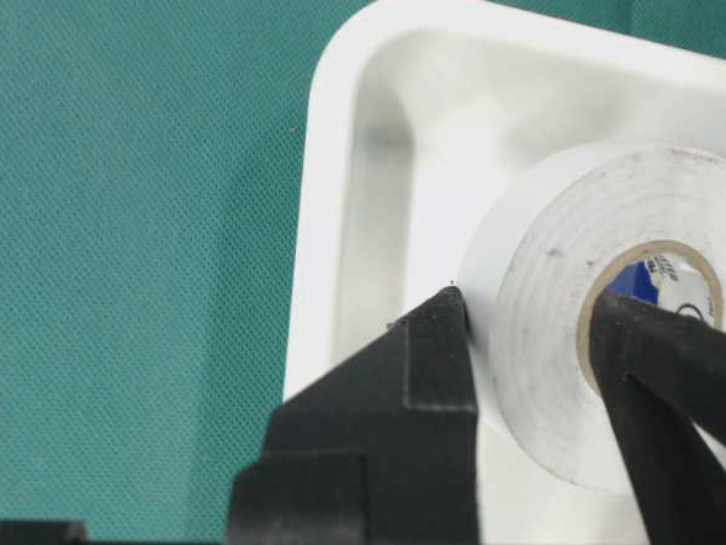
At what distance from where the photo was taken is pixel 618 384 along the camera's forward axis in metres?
0.140

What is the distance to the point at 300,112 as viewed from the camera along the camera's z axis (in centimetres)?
22.3

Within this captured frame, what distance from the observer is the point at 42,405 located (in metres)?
0.196

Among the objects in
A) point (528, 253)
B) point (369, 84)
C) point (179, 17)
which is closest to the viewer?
point (528, 253)

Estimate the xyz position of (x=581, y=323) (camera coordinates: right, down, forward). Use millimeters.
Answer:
(42, 10, 153)

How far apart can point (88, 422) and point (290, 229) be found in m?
0.072

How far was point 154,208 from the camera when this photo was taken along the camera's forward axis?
0.208m

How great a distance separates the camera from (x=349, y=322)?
0.219m

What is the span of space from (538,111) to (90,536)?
16.1cm

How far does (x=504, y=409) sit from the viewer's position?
152mm

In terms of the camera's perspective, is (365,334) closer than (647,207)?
No

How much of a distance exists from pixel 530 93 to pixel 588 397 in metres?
0.092

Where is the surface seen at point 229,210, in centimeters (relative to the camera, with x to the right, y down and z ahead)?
(-3.6, -1.7, 21.5)

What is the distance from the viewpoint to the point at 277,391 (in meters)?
0.216

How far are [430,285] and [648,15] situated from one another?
11.6 centimetres

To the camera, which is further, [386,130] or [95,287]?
[386,130]

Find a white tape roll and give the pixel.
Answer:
(591, 305)

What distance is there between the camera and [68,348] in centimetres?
19.9
